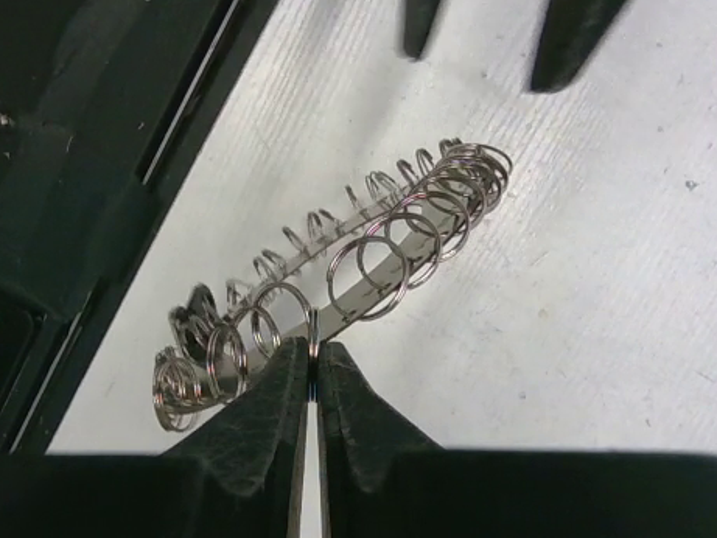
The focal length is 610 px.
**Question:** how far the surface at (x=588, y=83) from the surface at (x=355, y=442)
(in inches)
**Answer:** I'd say 10.7 inches.

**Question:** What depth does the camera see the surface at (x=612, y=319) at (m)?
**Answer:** It's about 0.313 meters away.

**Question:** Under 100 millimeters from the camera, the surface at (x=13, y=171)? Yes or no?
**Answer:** no

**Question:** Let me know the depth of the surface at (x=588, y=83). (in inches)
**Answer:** It's 11.9 inches away.

